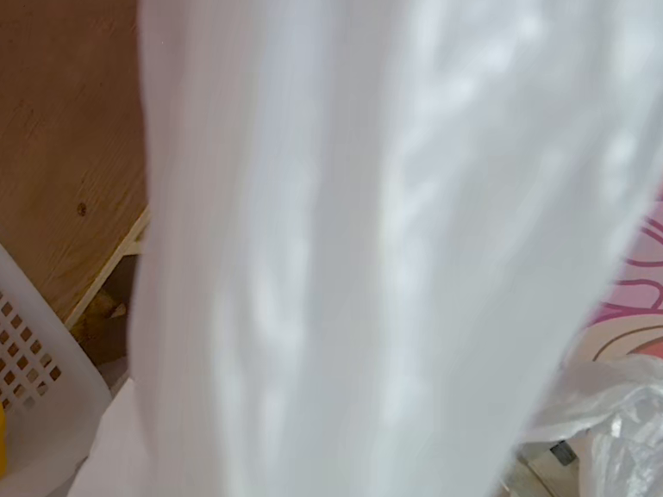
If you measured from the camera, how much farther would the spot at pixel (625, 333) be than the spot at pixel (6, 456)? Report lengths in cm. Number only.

33.0

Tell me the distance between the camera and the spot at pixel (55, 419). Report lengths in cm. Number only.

33.0

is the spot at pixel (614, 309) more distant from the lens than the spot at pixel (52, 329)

yes

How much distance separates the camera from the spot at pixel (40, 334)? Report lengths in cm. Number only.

34.0

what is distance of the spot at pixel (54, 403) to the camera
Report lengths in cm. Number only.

33.3

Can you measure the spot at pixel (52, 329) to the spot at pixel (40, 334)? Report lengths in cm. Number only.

0.9

